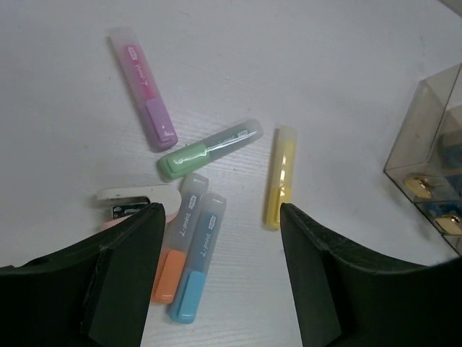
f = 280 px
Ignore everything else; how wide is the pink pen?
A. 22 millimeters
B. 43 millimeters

A

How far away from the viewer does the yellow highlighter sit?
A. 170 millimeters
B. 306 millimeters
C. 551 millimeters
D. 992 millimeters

B

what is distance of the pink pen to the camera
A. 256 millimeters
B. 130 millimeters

A

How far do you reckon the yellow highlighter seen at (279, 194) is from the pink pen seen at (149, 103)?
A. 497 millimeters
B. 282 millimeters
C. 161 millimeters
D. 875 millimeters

C

